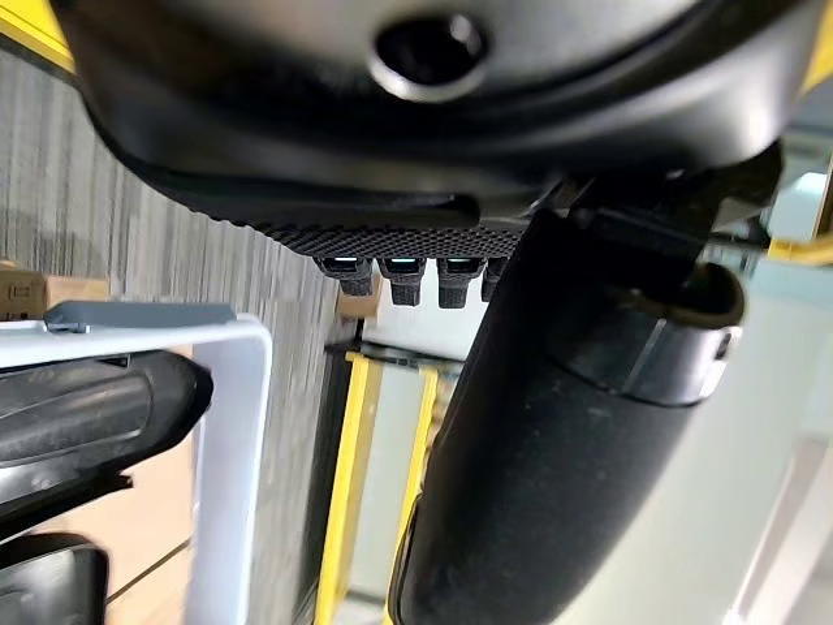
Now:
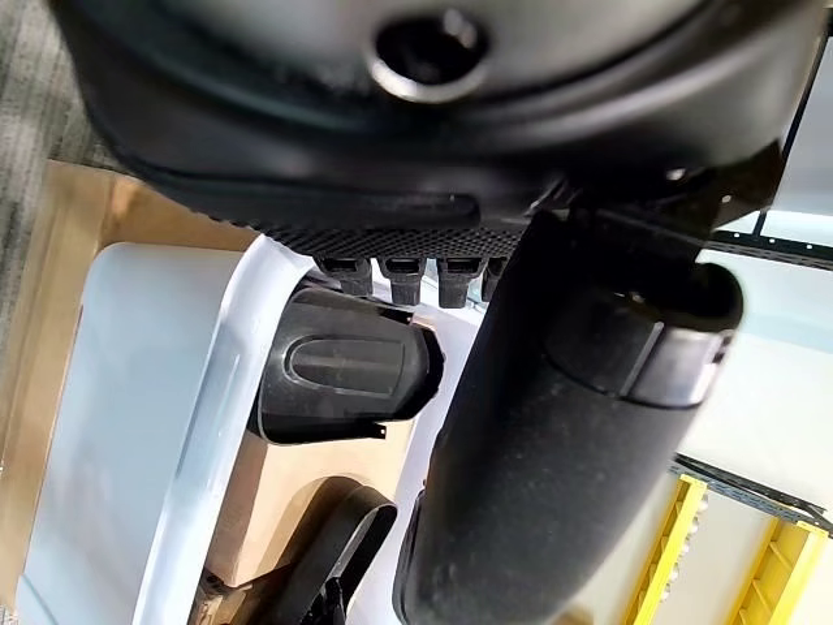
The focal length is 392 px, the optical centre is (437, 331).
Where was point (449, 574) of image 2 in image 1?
moved
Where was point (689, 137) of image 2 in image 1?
on the gripper
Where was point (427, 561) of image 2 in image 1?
on the gripper
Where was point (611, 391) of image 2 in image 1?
on the gripper
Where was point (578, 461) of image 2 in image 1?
on the gripper
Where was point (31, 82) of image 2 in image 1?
out of view
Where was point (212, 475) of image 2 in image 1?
out of view
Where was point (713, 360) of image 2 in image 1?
on the gripper
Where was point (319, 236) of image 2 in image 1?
on the gripper
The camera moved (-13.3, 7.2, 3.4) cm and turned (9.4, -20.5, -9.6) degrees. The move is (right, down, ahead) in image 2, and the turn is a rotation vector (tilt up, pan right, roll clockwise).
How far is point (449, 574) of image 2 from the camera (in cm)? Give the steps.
In image 1: it moved, so can't triangulate
Depth by eye ≈ 9.3 cm
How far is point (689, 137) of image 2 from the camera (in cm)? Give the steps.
In image 1: it moves with the camera, so can't triangulate
Depth by eye ≈ 4.9 cm
